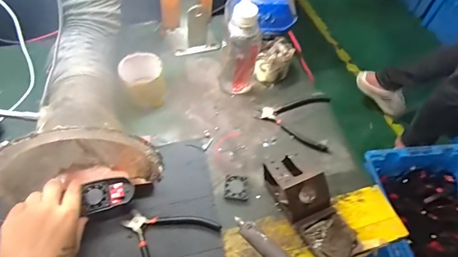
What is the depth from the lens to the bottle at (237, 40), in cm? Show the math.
Opposite edges: (249, 0), (233, 95)
True size across the view ≈ 18.0 cm
Size in the image = √((249 - 233)² + (95 - 0)²) = 96 px
Focal length ≈ 330 px
Distance from the camera = focal length × true size / size in the image = 330 × 18.0 / 96 = 61.9 cm
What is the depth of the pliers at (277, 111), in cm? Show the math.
Opposite edges: (259, 110), (329, 152)
True size across the view ≈ 16.0 cm
Size in the image = √((329 - 259)² + (152 - 110)²) = 82 px
Distance from the camera = focal length × true size / size in the image = 330 × 16.0 / 82 = 64.4 cm
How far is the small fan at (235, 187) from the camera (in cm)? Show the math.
Opposite edges: (235, 175), (235, 201)
True size across the view ≈ 4.3 cm
Size in the image = 201 - 175 = 26 px
Distance from the camera = focal length × true size / size in the image = 330 × 4.3 / 26 = 54.6 cm
